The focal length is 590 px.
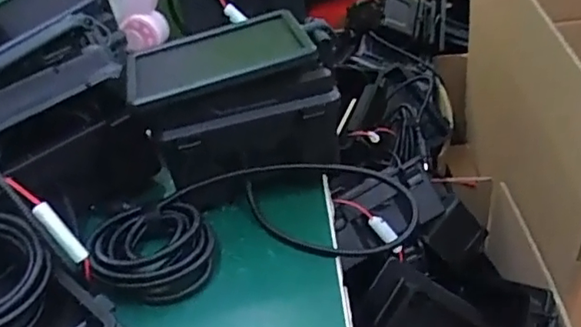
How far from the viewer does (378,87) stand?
88.3 centimetres

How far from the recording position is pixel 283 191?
0.598 meters

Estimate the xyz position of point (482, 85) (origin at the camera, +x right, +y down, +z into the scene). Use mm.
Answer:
(378, -154, 1153)

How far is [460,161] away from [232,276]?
0.782 m

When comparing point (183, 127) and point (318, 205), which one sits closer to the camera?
point (183, 127)

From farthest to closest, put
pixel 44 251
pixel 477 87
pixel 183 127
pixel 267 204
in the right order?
pixel 477 87, pixel 267 204, pixel 183 127, pixel 44 251

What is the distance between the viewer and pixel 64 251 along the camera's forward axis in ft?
1.637

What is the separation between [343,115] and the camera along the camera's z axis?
0.837 metres

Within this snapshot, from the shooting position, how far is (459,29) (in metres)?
1.174

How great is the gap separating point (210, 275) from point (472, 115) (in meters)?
0.782

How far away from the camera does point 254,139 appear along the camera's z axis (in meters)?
0.548

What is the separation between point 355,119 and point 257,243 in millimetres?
363

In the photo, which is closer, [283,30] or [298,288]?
[298,288]

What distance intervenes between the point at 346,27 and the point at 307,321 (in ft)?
2.736

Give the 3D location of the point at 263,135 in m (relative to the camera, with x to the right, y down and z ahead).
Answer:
(-0.024, -0.026, 0.551)

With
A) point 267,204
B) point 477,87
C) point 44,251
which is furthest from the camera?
point 477,87

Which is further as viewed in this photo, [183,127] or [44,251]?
[183,127]

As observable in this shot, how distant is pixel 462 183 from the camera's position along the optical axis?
891mm

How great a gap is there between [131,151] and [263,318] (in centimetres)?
22.1

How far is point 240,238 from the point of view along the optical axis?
1.840 feet

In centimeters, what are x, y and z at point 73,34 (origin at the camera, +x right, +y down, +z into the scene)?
(-19.9, -11.9, 57.6)

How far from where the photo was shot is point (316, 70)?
1.721ft

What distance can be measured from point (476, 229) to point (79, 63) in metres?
0.535
